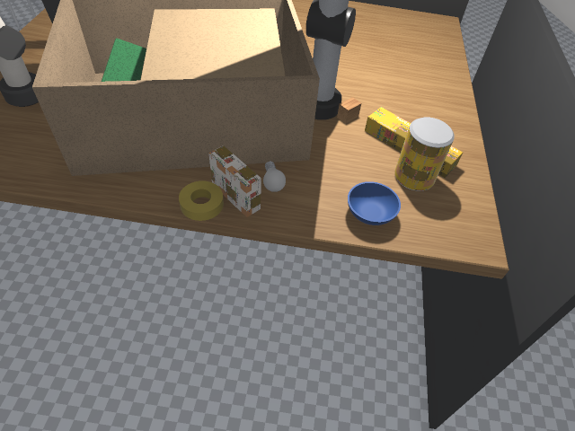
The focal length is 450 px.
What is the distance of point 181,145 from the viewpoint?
2.426ft

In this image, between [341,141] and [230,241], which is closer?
[341,141]

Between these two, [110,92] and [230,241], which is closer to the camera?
[110,92]

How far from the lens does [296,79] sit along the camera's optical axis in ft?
2.214

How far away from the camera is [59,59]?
719 mm

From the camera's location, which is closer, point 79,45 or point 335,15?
point 335,15

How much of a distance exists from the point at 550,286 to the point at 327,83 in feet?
1.782

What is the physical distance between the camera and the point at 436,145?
2.269 ft

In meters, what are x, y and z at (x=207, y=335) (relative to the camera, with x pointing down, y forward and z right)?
(0.383, 1.437, -0.252)

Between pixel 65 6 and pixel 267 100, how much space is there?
0.392m

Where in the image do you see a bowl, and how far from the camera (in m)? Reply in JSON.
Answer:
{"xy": [373, 203], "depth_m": 0.746}

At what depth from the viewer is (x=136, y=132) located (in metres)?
0.705

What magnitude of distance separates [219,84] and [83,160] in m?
0.259

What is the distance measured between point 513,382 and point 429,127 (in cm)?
106.6

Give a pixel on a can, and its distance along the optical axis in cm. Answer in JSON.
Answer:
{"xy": [423, 153], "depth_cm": 70.7}

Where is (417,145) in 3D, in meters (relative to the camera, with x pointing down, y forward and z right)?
(-0.112, 0.705, 0.209)

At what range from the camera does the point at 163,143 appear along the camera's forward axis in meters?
0.730

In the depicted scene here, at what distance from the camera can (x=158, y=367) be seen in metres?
1.365

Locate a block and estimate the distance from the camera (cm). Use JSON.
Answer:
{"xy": [349, 109], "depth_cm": 86.0}

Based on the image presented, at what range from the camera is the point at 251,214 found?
71.8cm
